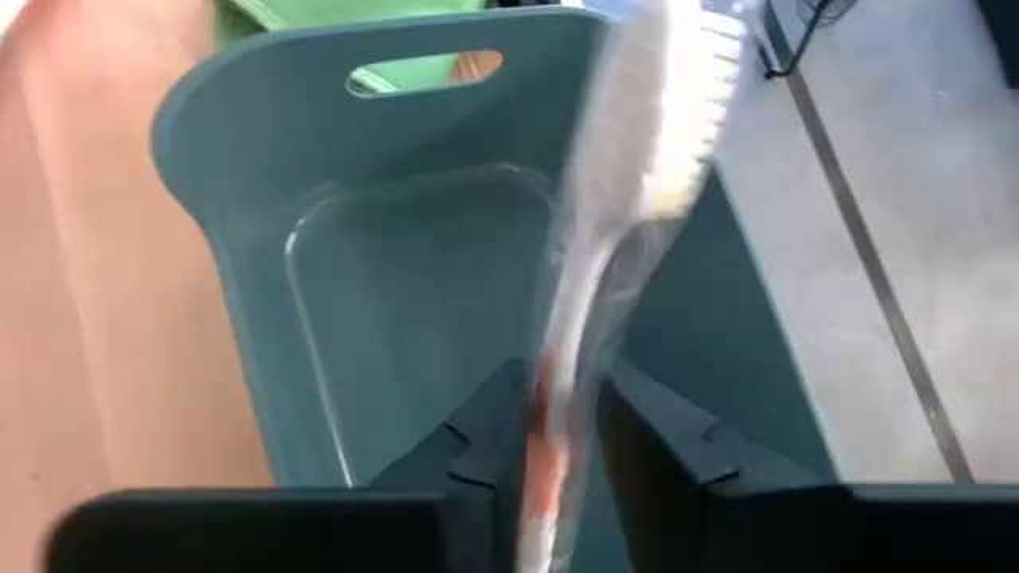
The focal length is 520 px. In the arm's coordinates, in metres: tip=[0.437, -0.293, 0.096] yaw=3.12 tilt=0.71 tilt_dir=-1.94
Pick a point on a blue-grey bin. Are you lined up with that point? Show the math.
Blue-grey bin: pixel (398, 272)
Spot straight below the gripper: (569, 373)
Gap right in the picture ≈ -0.033 m
Gap up in the picture ≈ 0.047 m
Picture right, in the arm's axes = (cos(yaw), sin(yaw)) = (cos(3.12), sin(3.12)) = (-1.000, 0.022)
Picture up, in the arm's axes = (-sin(yaw), cos(yaw)) = (-0.022, -1.000)
Move = gap right · picture right + gap up · picture up = -0.033 · (-1.000, 0.022) + 0.047 · (-0.022, -1.000) = (0.032, -0.048) m
Goal = tip + move = (0.437, -0.293) + (0.032, -0.048) = (0.469, -0.341) m
Distance to move = √(0.032² + (-0.048)²) = 0.058 m
Lined up (within 0.02 m)? 0.058 ≥ 0.02, so no
